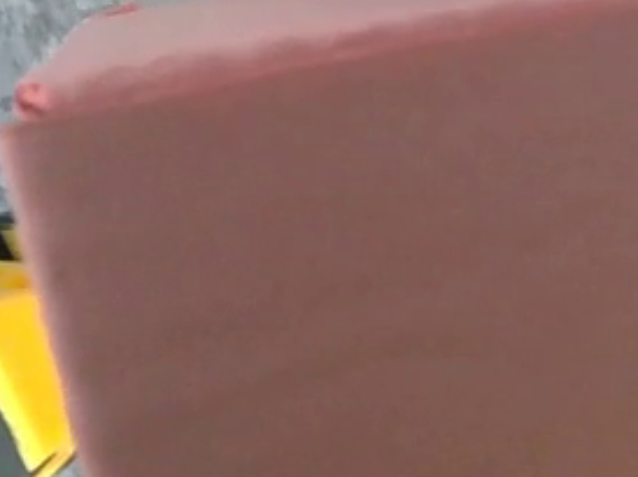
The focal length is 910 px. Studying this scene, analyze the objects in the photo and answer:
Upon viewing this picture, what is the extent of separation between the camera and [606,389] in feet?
0.195

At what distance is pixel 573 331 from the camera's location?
2.29 inches

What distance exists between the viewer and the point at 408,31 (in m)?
0.053

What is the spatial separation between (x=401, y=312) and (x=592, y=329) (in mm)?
13

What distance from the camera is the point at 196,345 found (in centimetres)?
5.5

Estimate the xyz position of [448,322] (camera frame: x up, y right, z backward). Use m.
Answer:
(-0.005, 0.008, -0.057)

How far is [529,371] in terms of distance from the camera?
0.058m

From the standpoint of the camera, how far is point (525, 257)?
5.6cm

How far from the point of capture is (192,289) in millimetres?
54

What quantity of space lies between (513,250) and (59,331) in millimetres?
27

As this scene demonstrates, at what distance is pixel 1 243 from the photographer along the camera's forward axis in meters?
0.240

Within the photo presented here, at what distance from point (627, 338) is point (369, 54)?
0.084ft

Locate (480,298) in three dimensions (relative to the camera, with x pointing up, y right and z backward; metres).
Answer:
(-0.004, 0.010, -0.057)

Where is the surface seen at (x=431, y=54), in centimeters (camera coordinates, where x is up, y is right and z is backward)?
(1.1, 0.7, -5.3)

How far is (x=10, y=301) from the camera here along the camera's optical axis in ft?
0.599
